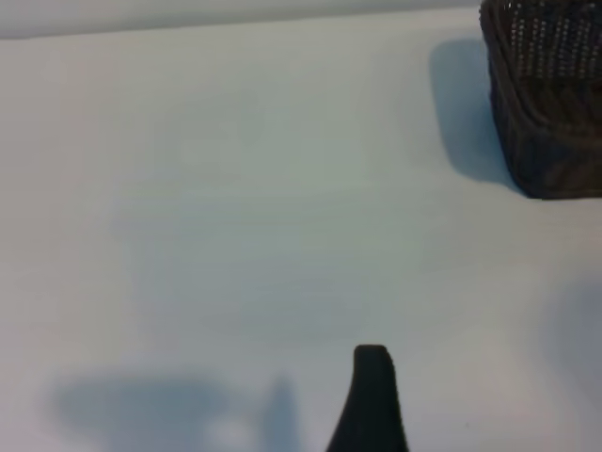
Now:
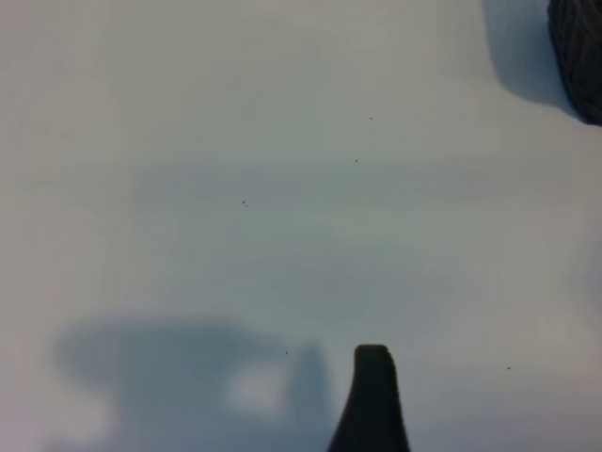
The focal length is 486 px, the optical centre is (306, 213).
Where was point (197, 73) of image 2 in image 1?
[189, 171]
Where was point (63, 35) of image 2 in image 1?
[70, 142]
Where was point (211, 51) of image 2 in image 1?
[201, 149]
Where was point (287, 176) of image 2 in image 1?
[271, 261]
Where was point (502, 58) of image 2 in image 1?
[453, 142]
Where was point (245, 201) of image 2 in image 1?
[235, 287]
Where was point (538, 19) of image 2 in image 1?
[483, 104]
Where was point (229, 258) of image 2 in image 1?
[224, 340]
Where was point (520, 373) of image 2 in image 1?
[477, 429]
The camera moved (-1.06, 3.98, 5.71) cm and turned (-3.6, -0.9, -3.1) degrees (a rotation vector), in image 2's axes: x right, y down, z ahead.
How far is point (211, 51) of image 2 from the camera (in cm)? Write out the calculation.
In image 1: (201, 149)
Lens distortion: small
Corrected for the turn = (201, 149) rotated by (3.6, 0.9, 3.1) degrees = (212, 112)
Parallax in y = 112 - 51 = 61 px
Pixels from centre = 112 - 213 = -101 px
Depth = (focal length * move down - pixels from centre * move ahead) / parallax = (486 * 3.98 - (-101) * 5.71) / 61 = (1934.28 - (-576.71)) / 61 = 2510.99 / 61 = 41.2 cm
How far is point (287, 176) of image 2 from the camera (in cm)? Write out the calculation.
In image 1: (271, 261)
Lens distortion: small
Corrected for the turn = (271, 261) rotated by (3.6, 0.9, 3.1) degrees = (277, 229)
Parallax in y = 229 - 176 = 53 px
Pixels from centre = 229 - 213 = 16 px
Depth = (focal length * move down - pixels from centre * move ahead) / parallax = (486 * 3.98 - 16 * 5.71) / 53 = (1934.28 - 91.36) / 53 = 1842.92 / 53 = 34.8 cm
